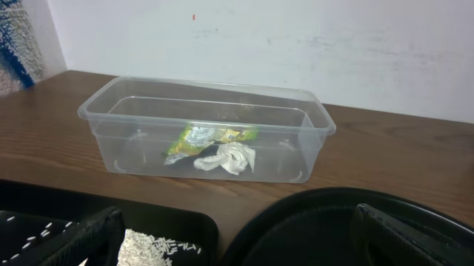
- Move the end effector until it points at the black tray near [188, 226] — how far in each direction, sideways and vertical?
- left by 2.1 inches, down by 5.0 inches
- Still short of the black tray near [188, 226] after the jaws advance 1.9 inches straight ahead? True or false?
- true
